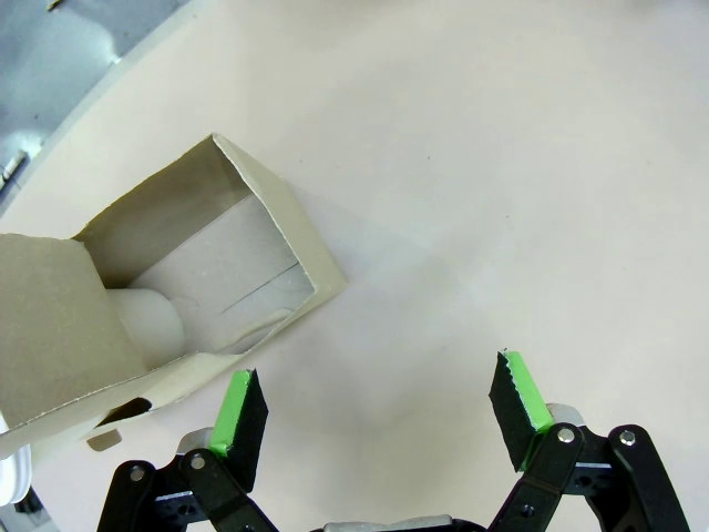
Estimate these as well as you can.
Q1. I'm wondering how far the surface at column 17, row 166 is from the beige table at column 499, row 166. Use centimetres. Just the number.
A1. 205.4

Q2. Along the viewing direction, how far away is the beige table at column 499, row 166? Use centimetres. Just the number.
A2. 23.0

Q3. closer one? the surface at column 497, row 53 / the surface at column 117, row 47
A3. surface at column 497, row 53

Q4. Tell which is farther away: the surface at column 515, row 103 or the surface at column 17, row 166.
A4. surface at column 17, row 166

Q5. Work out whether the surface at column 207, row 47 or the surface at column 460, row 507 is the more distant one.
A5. surface at column 207, row 47

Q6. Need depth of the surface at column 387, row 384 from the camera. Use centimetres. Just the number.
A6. 23.2

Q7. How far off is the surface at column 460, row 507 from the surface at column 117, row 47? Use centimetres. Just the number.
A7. 190.0

